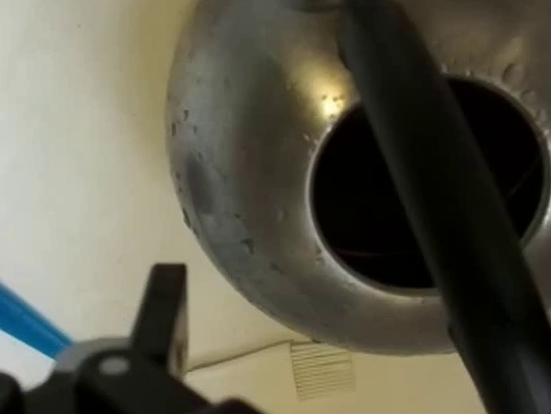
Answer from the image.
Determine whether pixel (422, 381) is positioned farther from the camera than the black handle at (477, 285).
yes
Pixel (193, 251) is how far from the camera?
38.7 centimetres
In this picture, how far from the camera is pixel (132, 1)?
34.2 centimetres
